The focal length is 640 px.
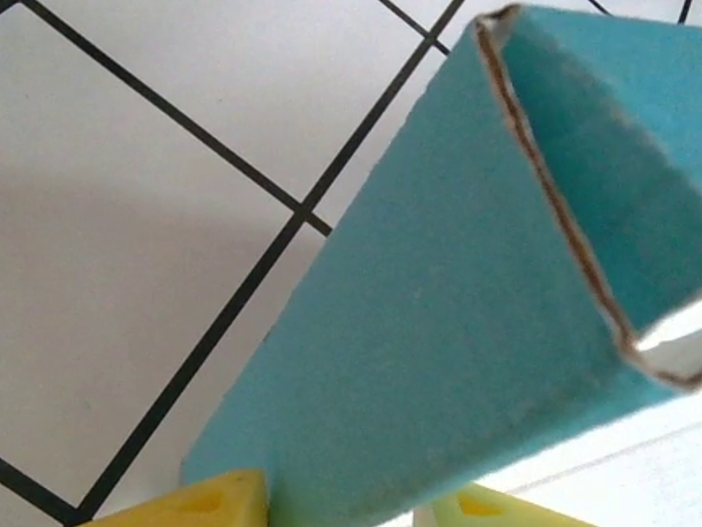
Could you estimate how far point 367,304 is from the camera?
6.8 cm

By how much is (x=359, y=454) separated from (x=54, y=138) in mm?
133

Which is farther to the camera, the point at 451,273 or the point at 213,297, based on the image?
the point at 213,297

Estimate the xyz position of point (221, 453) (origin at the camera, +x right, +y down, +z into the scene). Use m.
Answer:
(-0.024, 0.036, 0.119)

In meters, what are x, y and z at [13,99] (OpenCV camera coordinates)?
(-0.087, -0.042, 0.163)

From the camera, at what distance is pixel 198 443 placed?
136 millimetres

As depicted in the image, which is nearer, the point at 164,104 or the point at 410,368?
the point at 410,368

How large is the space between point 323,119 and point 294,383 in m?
0.134

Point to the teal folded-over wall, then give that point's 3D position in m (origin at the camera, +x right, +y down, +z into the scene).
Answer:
(496, 284), at (0.011, 0.002, 0.050)

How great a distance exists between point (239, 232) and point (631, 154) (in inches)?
5.66

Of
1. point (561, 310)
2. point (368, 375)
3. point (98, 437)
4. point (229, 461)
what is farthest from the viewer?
point (98, 437)

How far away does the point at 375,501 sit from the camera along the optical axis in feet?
0.223

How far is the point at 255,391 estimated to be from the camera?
10.3 centimetres

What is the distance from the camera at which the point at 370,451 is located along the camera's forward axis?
68 mm

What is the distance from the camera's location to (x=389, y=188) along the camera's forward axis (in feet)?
0.209

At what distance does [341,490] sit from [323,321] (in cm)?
2.0

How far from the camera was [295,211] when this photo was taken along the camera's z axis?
188 millimetres

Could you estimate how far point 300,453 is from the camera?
85mm
